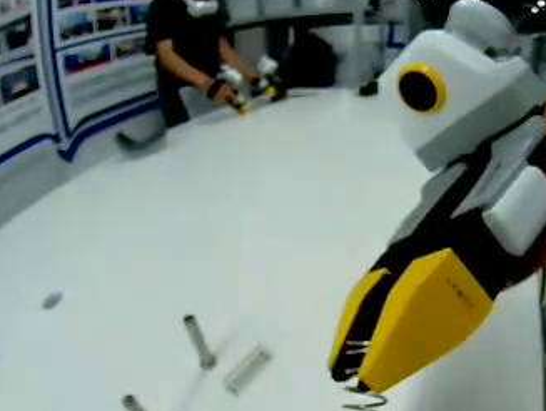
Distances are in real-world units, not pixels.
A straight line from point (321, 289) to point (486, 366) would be 19.1 centimeters long.
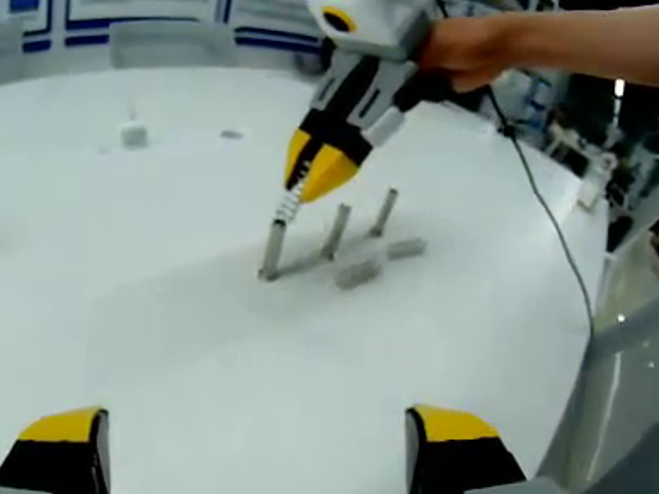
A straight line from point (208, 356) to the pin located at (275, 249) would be 10.2 centimeters long.
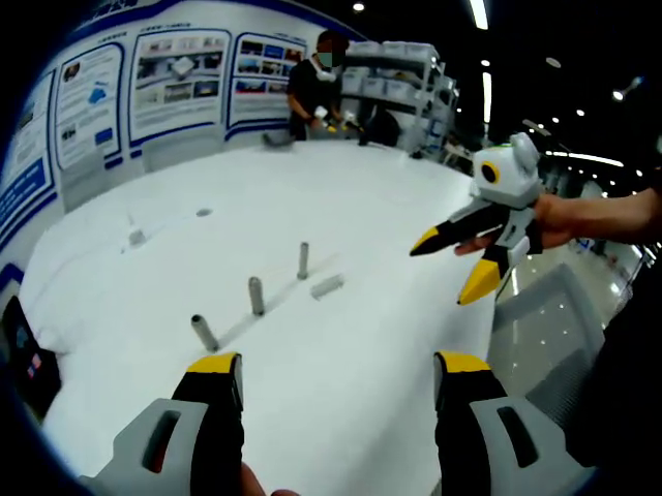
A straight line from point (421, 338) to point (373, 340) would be 6.7 centimeters long.
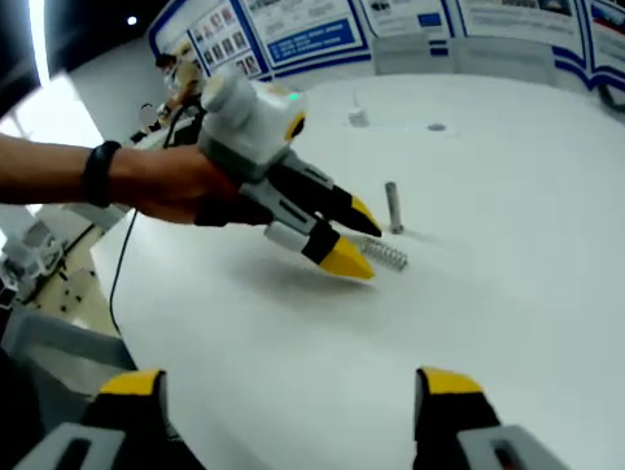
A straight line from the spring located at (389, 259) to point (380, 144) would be 27.8 centimeters long.
